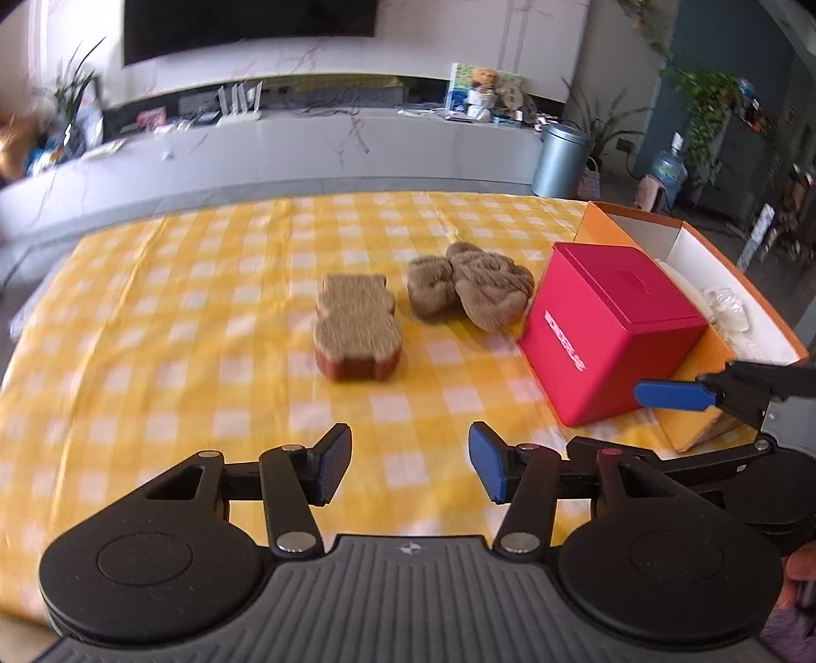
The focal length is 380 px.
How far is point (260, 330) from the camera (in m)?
0.343
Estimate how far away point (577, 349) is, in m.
0.283
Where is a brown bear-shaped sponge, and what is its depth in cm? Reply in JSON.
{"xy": [356, 326], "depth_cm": 31.7}
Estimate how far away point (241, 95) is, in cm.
136.1
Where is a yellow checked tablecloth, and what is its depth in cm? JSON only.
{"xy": [178, 316], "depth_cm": 34.3}
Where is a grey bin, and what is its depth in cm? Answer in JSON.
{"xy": [560, 158], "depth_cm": 159.4}
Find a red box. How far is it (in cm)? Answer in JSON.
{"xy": [612, 331], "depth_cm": 24.2}
